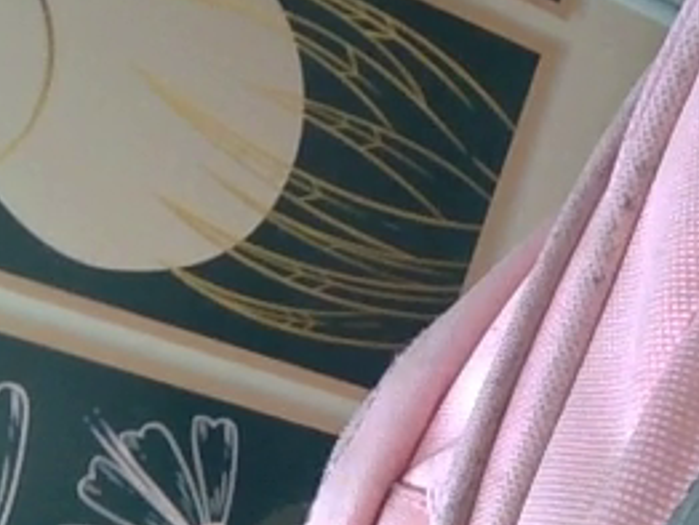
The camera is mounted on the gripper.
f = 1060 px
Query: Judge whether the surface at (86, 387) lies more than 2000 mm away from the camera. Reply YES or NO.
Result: NO
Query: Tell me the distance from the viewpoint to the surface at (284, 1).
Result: Approximately 846 mm
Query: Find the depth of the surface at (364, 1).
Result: Approximately 858 mm
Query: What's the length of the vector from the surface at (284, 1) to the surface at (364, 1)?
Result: Approximately 62 mm
